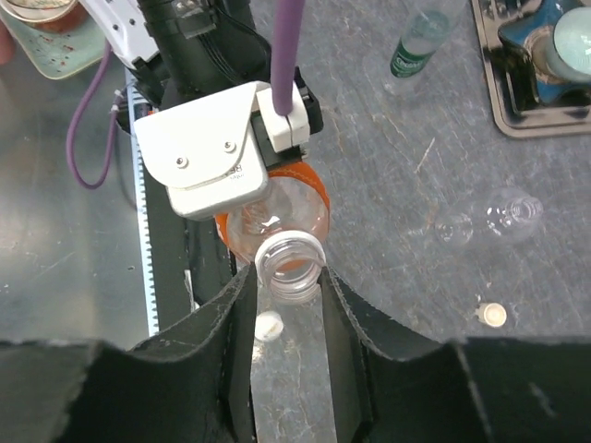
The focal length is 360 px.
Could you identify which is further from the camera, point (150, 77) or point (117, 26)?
point (150, 77)

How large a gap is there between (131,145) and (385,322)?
1.822 feet

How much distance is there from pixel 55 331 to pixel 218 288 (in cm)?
23.6

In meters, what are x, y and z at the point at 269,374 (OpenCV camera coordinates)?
(-0.035, 0.216, 0.512)

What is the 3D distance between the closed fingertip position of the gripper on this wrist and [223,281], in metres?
0.395

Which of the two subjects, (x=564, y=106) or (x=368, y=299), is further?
(x=564, y=106)

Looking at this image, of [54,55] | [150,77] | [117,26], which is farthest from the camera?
[54,55]

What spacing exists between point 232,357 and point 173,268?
473mm

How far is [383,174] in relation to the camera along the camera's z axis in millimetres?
558

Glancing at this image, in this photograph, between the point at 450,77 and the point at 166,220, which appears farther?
the point at 450,77

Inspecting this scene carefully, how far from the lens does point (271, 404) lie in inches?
19.92

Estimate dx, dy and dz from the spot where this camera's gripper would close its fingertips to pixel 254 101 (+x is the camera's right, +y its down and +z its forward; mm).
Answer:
(-15, -72, 3)

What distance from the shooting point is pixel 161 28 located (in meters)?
0.187

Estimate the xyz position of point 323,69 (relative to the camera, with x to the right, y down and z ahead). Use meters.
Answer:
(0.048, -0.247, 0.581)

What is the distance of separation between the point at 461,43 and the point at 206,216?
0.614 m

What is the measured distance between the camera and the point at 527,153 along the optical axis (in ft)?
1.872

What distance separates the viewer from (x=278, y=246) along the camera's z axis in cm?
14.8

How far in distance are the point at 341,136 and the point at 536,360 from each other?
0.555 metres

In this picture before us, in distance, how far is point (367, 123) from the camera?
57.0cm

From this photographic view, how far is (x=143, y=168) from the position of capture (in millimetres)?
543

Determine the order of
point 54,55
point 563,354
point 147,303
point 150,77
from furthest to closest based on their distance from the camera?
point 54,55 → point 147,303 → point 150,77 → point 563,354

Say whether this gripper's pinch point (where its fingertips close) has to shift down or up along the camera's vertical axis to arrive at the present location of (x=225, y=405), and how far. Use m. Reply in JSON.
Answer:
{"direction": "down", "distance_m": 0.017}

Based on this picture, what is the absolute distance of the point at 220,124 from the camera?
0.494 feet

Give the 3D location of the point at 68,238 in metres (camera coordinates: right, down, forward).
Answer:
(-0.332, 0.024, 0.528)

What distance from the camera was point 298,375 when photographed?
51.3 centimetres

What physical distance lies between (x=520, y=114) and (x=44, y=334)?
79.3 cm

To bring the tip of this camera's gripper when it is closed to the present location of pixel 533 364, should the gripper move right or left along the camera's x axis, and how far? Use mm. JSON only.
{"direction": "right", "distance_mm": 24}
